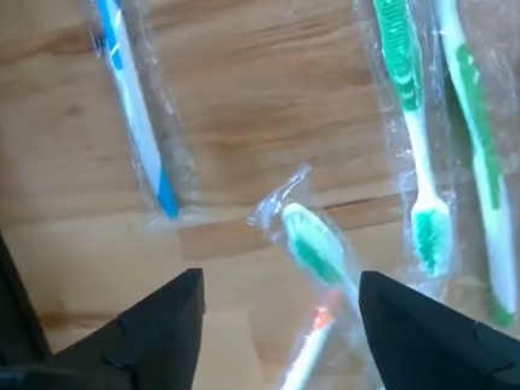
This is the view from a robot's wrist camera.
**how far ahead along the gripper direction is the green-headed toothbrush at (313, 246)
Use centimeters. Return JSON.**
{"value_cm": 2.8}

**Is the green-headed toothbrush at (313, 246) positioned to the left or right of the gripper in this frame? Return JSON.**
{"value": "right"}

